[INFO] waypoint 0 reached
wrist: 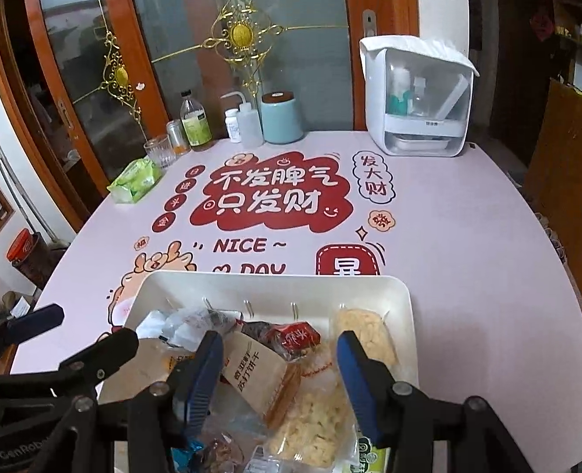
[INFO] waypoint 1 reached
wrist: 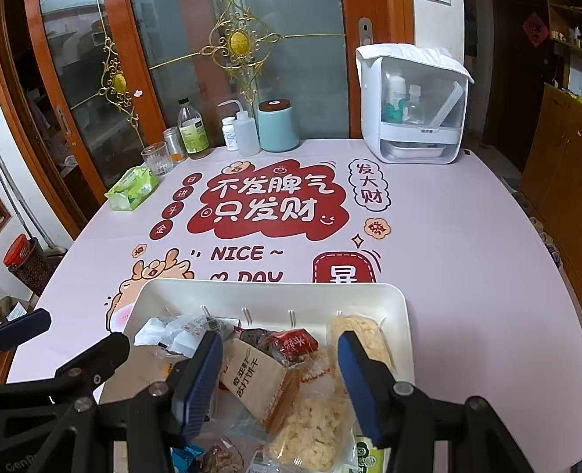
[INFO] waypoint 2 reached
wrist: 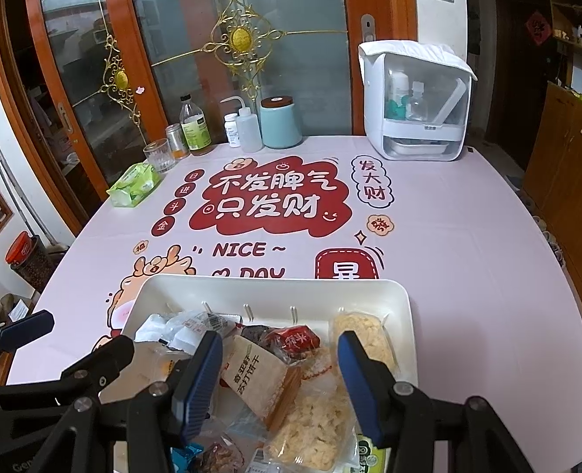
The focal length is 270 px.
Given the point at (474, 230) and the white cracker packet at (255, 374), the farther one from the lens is the point at (474, 230).
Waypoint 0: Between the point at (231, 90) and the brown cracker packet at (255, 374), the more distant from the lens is the point at (231, 90).
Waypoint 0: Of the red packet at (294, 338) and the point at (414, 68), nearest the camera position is the red packet at (294, 338).
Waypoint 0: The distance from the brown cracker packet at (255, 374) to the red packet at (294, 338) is 0.055 metres.
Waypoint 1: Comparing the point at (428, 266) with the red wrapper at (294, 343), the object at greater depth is the point at (428, 266).
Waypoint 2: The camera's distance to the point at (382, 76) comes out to 0.479 metres.
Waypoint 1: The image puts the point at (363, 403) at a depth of 0.074 metres.
